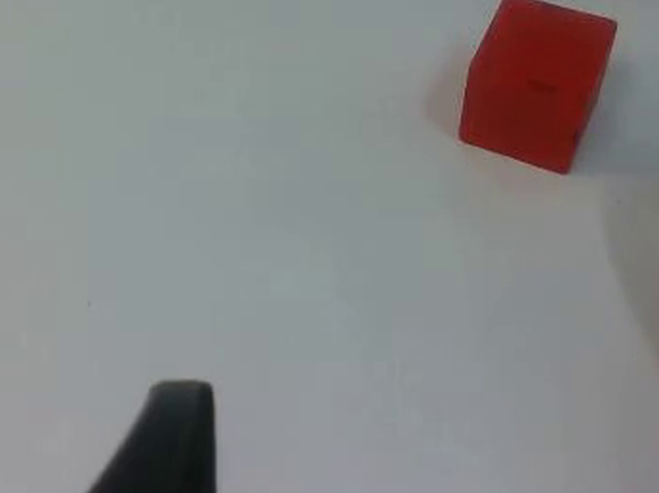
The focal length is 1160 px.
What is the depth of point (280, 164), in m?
0.509
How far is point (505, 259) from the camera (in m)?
0.472
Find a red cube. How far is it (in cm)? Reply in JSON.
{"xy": [538, 65], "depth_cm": 47.5}
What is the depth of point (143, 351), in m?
0.451
